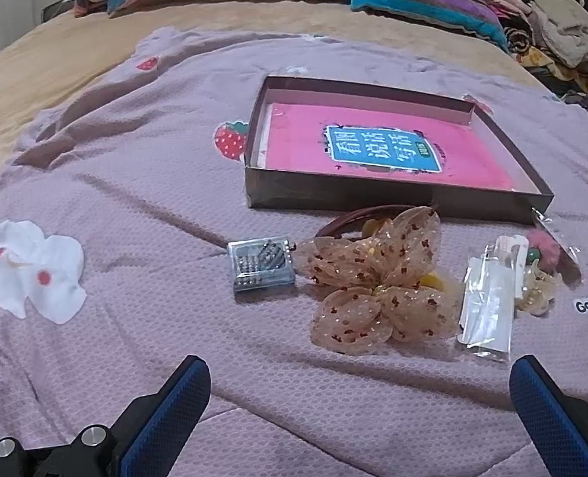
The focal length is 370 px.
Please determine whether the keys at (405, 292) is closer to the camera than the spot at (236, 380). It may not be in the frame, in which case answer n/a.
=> n/a
What's the distance to the mauve quilt at (133, 192) from the camera position (m)? Tell me briefly. It may not be in the frame, in which case answer n/a.
=> 0.320 m.
Taking depth into account, what's the distance between the spot at (470, 122) and the spot at (215, 85) (m)? Tell me briefly.
=> Estimated: 0.370 m.
Give the pixel coordinates of a shallow brown tray. It may not be in the frame, in which case answer n/a.
=> (394, 195)
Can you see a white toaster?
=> no
Now find how far the spot at (519, 374) is from the spot at (354, 391). In m, please. Tell me briefly.
=> My estimate is 0.126 m.
